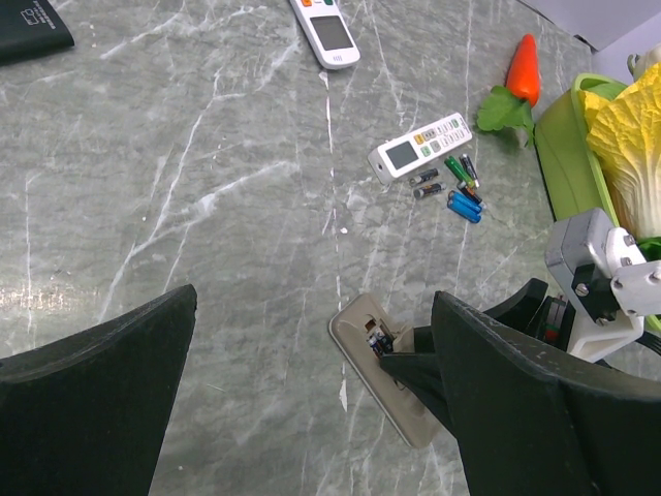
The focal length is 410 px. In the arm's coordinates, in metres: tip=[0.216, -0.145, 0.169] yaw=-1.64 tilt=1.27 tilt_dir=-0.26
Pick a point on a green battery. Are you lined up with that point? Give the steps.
Green battery: pixel (455, 167)
Spot straight below the gripper: (200, 340)
Gap right in the picture ≈ 0.255 m
Gap up in the picture ≈ 0.208 m
Picture right, in the arm's axes = (cos(yaw), sin(yaw)) = (cos(-1.64), sin(-1.64)) = (-0.069, -0.998)
Picture up, in the arm's axes = (-sin(yaw), cos(yaw)) = (0.998, -0.069)
Move = gap right * picture right + gap up * picture up = 0.255 * (-0.069, -0.998) + 0.208 * (0.998, -0.069) = (0.190, -0.269) m
Goal = tip + move = (0.216, -0.145) + (0.190, -0.269) = (0.406, -0.414) m
Length of the move = sqrt(0.190^2 + (-0.269)^2) = 0.329 m
Lined up (within 0.02 m)? 0.329 >= 0.02, so no
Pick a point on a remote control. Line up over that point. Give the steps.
Remote control: pixel (400, 155)
Spot straight below the gripper: (200, 340)
Gap right in the picture ≈ 0.164 m
Gap up in the picture ≈ 0.188 m
Picture right, in the arm's axes = (cos(yaw), sin(yaw)) = (cos(-1.64), sin(-1.64)) = (-0.069, -0.998)
Picture up, in the arm's axes = (-sin(yaw), cos(yaw)) = (0.998, -0.069)
Move = gap right * picture right + gap up * picture up = 0.164 * (-0.069, -0.998) + 0.188 * (0.998, -0.069) = (0.176, -0.177) m
Goal = tip + move = (0.216, -0.145) + (0.176, -0.177) = (0.392, -0.322) m
Length of the move = sqrt(0.176^2 + (-0.177)^2) = 0.250 m
Lined up to begin with (within 0.02 m)? 0.250 >= 0.02, so no
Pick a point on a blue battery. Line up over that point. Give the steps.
Blue battery: pixel (458, 207)
Spot straight below the gripper: (200, 340)
Gap right in the picture ≈ 0.254 m
Gap up in the picture ≈ 0.160 m
Picture right, in the arm's axes = (cos(yaw), sin(yaw)) = (cos(-1.64), sin(-1.64)) = (-0.069, -0.998)
Picture up, in the arm's axes = (-sin(yaw), cos(yaw)) = (0.998, -0.069)
Move = gap right * picture right + gap up * picture up = 0.254 * (-0.069, -0.998) + 0.160 * (0.998, -0.069) = (0.142, -0.265) m
Goal = tip + move = (0.216, -0.145) + (0.142, -0.265) = (0.358, -0.410) m
Length of the move = sqrt(0.142^2 + (-0.265)^2) = 0.301 m
Lined up to begin with (within 0.02 m)? 0.301 >= 0.02, so no
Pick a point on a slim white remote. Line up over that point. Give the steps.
Slim white remote: pixel (320, 18)
Spot straight below the gripper: (200, 340)
Gap right in the picture ≈ 0.070 m
Gap up in the picture ≈ 0.311 m
Picture right, in the arm's axes = (cos(yaw), sin(yaw)) = (cos(-1.64), sin(-1.64)) = (-0.069, -0.998)
Picture up, in the arm's axes = (-sin(yaw), cos(yaw)) = (0.998, -0.069)
Move = gap right * picture right + gap up * picture up = 0.070 * (-0.069, -0.998) + 0.311 * (0.998, -0.069) = (0.306, -0.091) m
Goal = tip + move = (0.216, -0.145) + (0.306, -0.091) = (0.522, -0.236) m
Length of the move = sqrt(0.306^2 + (-0.091)^2) = 0.319 m
Lined up to begin with (within 0.02 m)? 0.319 >= 0.02, so no
